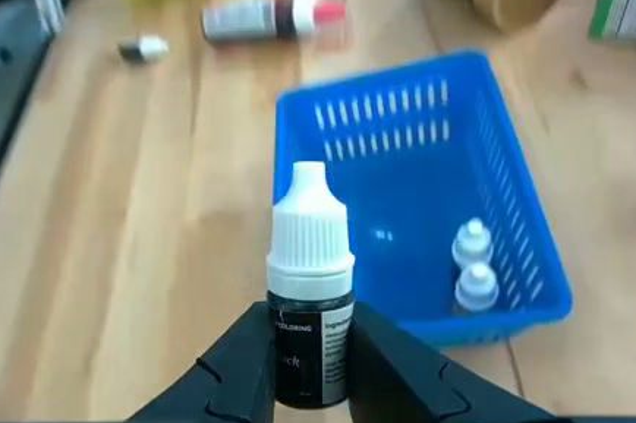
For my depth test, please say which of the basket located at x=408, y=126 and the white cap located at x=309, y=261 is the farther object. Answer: The basket.
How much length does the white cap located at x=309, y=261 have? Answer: 0.026 m.
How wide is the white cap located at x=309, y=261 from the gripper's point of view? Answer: 0.014 m.
